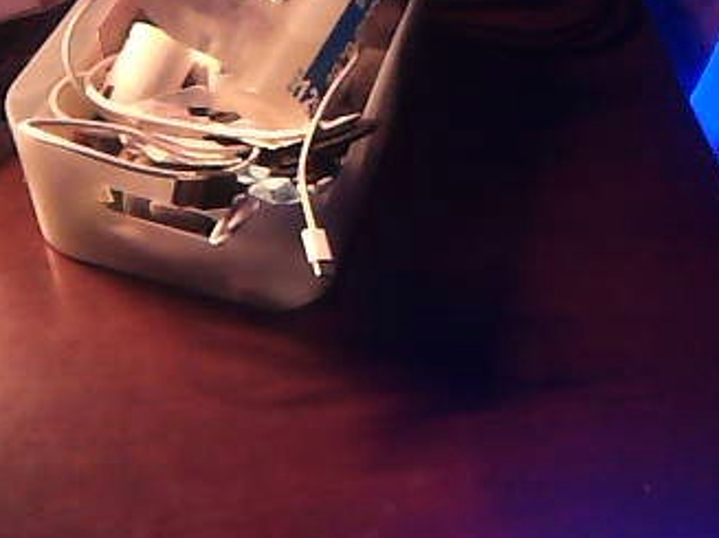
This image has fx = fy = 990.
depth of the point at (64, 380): 47.3 centimeters
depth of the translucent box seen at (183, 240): 46.6 centimeters
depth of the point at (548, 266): 52.7 centimeters
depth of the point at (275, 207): 43.5 centimeters
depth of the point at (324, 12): 49.6 centimeters
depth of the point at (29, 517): 43.6 centimeters
